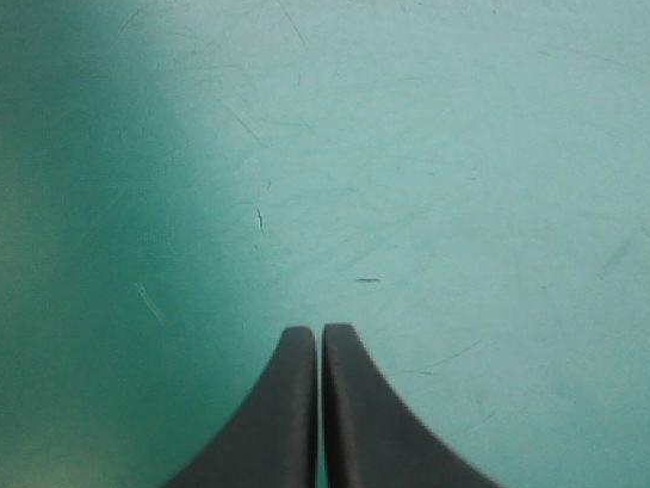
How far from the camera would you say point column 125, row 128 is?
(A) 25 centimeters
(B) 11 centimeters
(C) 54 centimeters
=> A
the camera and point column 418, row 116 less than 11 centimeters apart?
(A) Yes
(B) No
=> B
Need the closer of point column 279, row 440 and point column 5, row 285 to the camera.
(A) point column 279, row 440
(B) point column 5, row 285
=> A
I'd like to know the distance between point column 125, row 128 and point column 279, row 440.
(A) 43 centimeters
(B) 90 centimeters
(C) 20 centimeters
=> C
